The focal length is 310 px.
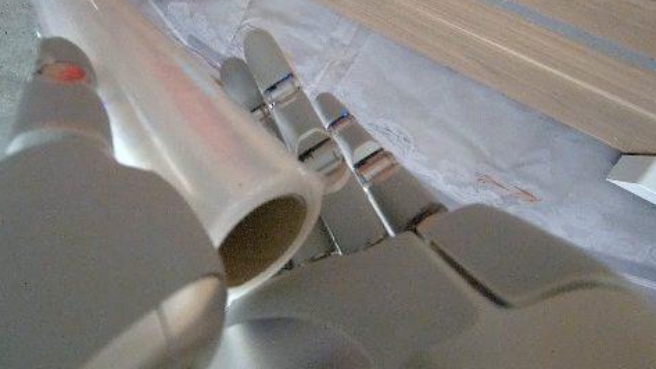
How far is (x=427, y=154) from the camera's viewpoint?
62.0 cm

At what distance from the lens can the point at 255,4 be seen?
2.122ft

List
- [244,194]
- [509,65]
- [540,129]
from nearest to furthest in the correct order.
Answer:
1. [244,194]
2. [509,65]
3. [540,129]

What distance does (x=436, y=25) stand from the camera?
471 mm

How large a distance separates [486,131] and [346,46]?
0.297 metres

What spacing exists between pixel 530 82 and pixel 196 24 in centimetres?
64.4

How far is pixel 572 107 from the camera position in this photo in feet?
1.684

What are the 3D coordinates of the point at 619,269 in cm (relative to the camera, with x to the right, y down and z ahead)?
(48.2, 13.2, 61.0)

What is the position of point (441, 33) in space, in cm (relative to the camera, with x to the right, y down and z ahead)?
(16.3, -20.5, 48.9)

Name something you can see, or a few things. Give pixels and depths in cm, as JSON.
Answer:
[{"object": "roll", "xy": [174, 133], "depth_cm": 8.0}]

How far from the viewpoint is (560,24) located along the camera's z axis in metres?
0.339

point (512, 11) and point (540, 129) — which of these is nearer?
point (512, 11)

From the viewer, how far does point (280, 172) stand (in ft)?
0.248

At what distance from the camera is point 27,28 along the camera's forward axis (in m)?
0.731

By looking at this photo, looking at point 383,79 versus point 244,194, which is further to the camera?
point 383,79

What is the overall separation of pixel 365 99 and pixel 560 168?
1.155 ft

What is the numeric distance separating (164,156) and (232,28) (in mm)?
678

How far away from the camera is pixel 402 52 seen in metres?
0.614
